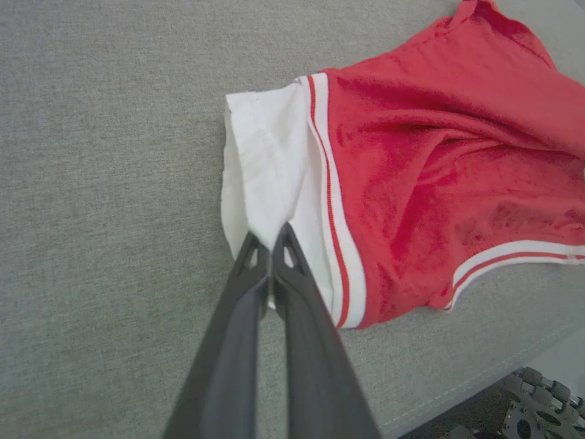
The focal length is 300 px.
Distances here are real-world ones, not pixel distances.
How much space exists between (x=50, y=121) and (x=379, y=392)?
0.782 ft

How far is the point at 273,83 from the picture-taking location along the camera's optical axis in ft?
0.640

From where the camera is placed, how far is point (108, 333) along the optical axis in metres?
0.130

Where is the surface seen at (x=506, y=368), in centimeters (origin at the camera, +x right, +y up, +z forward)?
(15.1, -10.6, 22.5)

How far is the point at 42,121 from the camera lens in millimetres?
142

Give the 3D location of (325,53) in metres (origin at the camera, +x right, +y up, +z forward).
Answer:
(0.025, 0.124, 0.220)

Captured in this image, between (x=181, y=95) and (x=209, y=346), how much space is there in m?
0.158

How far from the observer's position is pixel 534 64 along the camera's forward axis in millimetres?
308

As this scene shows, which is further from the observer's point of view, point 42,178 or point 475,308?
point 475,308

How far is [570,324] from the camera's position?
0.836 feet

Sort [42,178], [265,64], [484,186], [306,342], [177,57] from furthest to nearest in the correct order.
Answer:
[484,186] > [265,64] > [177,57] > [42,178] > [306,342]

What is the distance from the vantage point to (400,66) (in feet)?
0.771

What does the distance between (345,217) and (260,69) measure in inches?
4.55

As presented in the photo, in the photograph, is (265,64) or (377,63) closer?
(265,64)

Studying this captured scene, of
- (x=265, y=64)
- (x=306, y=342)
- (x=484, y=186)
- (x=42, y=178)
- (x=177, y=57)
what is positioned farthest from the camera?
(x=484, y=186)

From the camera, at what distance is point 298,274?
8.0 centimetres

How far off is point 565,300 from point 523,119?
14.9 cm

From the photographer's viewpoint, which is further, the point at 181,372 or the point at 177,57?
the point at 177,57

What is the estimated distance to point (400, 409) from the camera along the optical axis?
0.598ft

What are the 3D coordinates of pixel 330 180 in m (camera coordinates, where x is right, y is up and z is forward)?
(0.021, 0.022, 0.170)

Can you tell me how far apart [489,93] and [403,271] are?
0.578ft

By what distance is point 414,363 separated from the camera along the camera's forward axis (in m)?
0.190

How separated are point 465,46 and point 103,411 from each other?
1.258 ft
